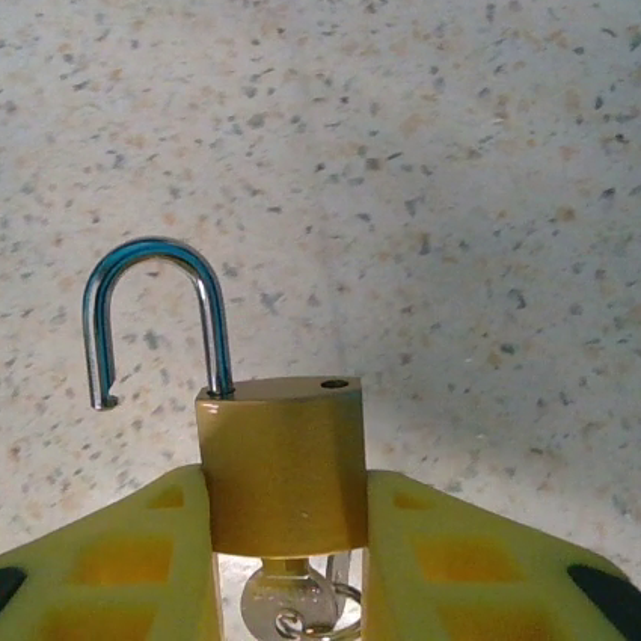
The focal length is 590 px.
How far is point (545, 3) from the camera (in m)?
0.119
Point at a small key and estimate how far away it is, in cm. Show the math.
Pixel: (287, 588)
Edges: (241, 601), (336, 597)
Span in the image = sqrt((336 - 241)^2 + (601 - 597)^2) = 95 px
Actual span ≈ 1.4 cm
Depth = focal length * actual span / span in the image = 590 * 1.4 / 95 = 8.7 cm
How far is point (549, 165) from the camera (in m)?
0.120
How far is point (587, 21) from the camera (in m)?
0.117
